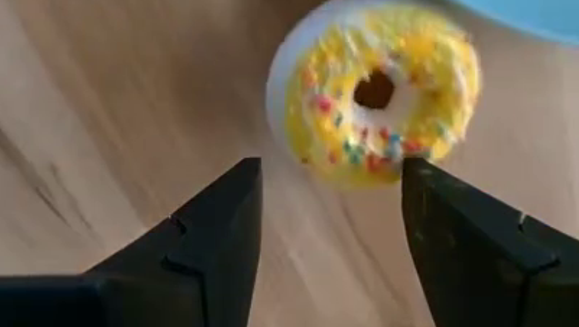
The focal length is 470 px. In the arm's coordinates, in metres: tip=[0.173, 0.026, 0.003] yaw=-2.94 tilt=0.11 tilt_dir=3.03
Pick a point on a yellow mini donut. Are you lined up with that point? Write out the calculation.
Yellow mini donut: pixel (376, 97)
Going straight down, the gripper lands at: (337, 175)
Offset right in the image: about 0.010 m
Offset up in the image: about 0.017 m
Image right, in the arm's axes = (cos(yaw), sin(yaw)) = (cos(-2.94), sin(-2.94)) = (-0.980, -0.200)
Image up, in the arm's axes = (-sin(yaw), cos(yaw)) = (0.200, -0.980)
Move = offset right * image right + offset up * image up = 0.010 * (-0.980, -0.200) + 0.017 * (0.200, -0.980) = (-0.006, -0.019) m
New position = tip + move = (0.173, 0.026) + (-0.006, -0.019) = (0.167, 0.007) m
Length of the move = sqrt((-0.006)^2 + (-0.019)^2) = 0.01992 m
Lined up (within 0.02 m)? 0.01992 < 0.02, so yes
